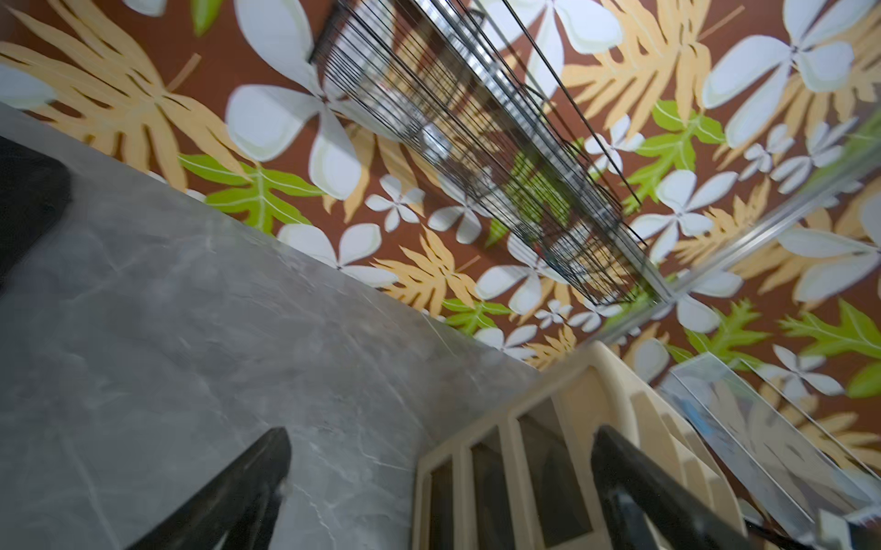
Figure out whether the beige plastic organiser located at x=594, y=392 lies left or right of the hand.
The beige plastic organiser located at x=594, y=392? right.

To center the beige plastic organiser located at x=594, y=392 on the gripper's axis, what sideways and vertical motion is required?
Move the gripper 14.1 cm to the right and 12.8 cm down.

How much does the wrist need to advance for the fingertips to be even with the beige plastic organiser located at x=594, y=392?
14.0 cm along the approach axis.

